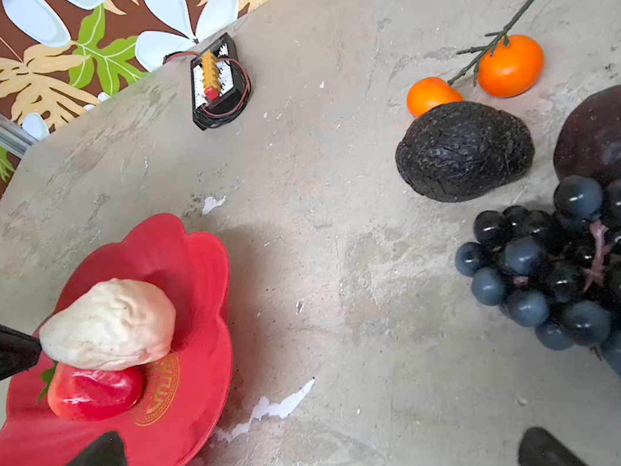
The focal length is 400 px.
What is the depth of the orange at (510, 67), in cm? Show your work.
Real size: about 3.5 cm
Opposite edges: (494, 48), (529, 88)
Size in the image = sqrt((529 - 494)^2 + (88 - 48)^2) = 53 px
Distance from the camera = focal length * real size / size in the image = 400 * 3.5 / 53 = 26.4 cm
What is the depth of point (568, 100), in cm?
26.8
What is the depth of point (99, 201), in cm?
54.4
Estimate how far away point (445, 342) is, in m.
0.236
